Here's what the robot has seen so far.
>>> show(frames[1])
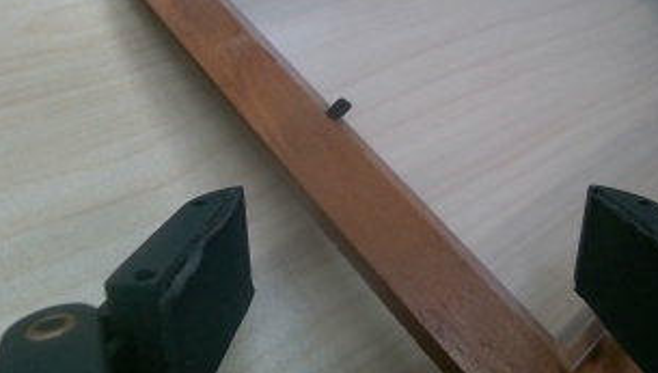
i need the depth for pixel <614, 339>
Around 0.086 metres
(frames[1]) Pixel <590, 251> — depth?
Around 0.090 metres
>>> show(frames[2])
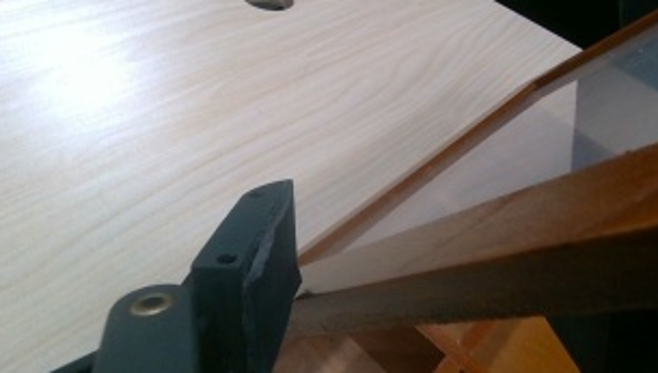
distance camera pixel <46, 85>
Around 0.322 metres
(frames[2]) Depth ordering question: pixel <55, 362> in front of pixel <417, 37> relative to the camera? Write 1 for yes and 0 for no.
1
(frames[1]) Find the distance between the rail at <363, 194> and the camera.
Around 0.096 metres
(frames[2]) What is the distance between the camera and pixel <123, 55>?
Around 0.358 metres
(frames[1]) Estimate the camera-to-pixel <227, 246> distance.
Around 0.084 metres
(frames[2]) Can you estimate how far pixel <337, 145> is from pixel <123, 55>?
Around 0.174 metres
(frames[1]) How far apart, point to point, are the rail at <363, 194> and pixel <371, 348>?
Around 0.052 metres
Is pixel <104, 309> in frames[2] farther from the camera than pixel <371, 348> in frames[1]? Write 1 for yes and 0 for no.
1
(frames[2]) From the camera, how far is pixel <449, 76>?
Around 0.418 metres
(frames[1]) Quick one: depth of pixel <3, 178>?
Around 0.127 metres
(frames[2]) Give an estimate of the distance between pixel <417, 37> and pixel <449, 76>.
Around 0.064 metres
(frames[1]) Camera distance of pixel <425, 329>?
Around 0.083 metres
